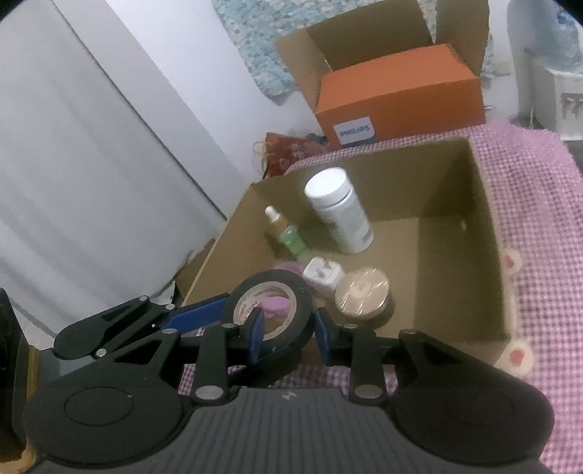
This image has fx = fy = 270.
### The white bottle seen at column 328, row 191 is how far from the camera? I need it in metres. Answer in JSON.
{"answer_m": 0.28}

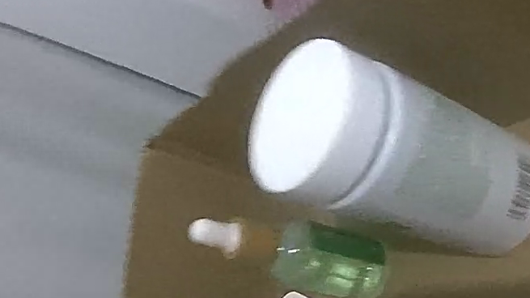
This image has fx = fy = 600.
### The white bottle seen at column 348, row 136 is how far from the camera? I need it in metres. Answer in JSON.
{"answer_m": 0.16}

